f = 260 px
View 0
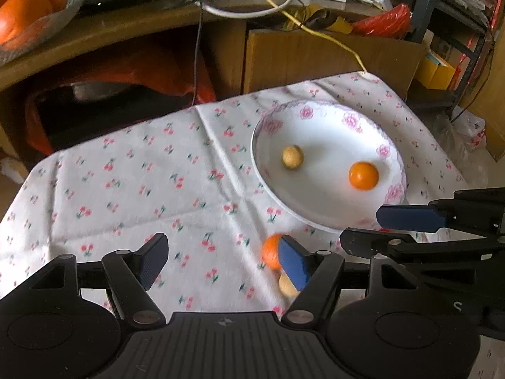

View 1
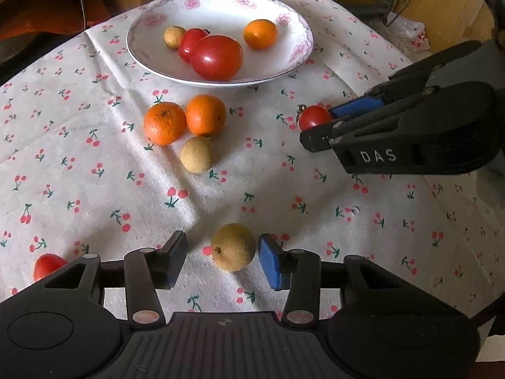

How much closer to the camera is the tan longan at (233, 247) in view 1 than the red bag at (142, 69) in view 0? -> 23.2 cm
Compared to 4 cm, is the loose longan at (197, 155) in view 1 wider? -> no
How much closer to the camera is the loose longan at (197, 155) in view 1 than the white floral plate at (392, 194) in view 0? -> 6.5 cm
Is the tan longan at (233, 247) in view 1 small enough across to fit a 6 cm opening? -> yes
